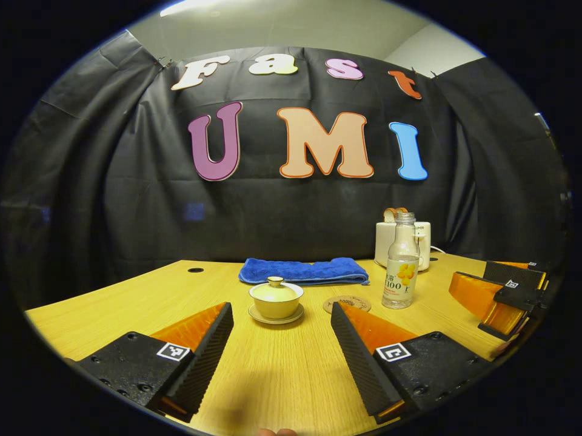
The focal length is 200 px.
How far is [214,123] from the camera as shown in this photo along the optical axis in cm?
62.2

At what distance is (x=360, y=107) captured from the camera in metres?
0.640

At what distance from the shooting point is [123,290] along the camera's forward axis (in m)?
0.292

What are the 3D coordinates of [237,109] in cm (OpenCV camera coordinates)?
(-16.2, -39.3, 50.8)

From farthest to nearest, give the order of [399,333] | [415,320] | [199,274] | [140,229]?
[140,229] → [199,274] → [415,320] → [399,333]

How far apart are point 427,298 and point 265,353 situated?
323 millimetres

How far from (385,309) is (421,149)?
0.725 meters

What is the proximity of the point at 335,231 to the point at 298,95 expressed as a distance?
62.7cm

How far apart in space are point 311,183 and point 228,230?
13.63 inches

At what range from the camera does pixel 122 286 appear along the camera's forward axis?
1.029 ft

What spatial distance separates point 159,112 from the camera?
611 mm

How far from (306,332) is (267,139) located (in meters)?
0.655

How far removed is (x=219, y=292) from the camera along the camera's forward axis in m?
0.388

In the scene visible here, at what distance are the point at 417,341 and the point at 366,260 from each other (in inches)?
25.51

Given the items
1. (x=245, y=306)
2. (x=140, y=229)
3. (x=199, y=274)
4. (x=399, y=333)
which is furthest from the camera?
(x=140, y=229)

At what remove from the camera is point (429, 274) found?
0.420 m

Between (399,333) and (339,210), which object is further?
(339,210)

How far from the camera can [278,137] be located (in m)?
0.637

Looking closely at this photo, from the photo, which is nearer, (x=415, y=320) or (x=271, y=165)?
(x=415, y=320)

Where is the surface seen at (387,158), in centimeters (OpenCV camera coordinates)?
(37.0, -26.1, 64.9)

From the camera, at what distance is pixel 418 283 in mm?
378

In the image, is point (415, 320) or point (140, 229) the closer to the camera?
point (415, 320)

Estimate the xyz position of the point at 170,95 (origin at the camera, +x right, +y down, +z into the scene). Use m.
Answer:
(-0.572, -0.685, 0.623)
